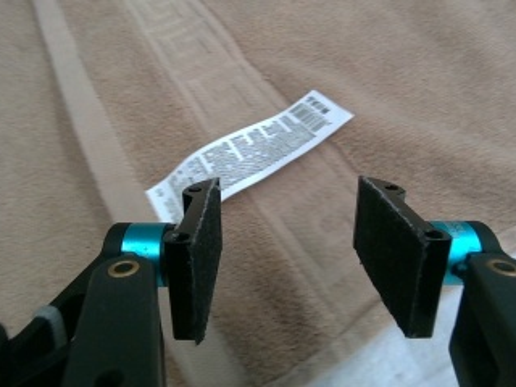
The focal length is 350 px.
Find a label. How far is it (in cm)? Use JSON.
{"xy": [249, 152], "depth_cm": 17.0}
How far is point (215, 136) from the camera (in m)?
0.179
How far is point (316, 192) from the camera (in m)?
0.158
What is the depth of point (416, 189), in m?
0.155
